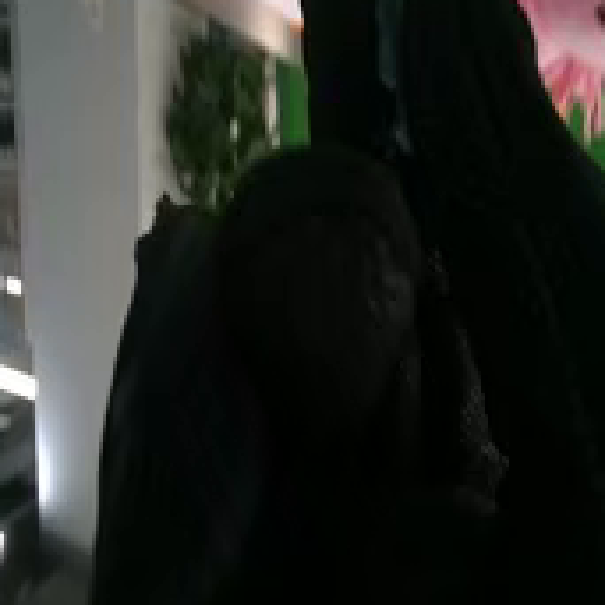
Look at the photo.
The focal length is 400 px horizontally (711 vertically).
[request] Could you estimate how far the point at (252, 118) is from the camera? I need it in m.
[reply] 2.94
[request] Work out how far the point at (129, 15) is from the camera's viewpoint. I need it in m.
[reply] 2.56
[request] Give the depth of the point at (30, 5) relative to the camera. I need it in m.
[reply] 2.78
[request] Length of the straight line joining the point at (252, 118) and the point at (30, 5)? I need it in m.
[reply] 1.50
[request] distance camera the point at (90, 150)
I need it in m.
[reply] 2.74
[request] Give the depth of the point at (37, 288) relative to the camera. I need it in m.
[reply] 2.97
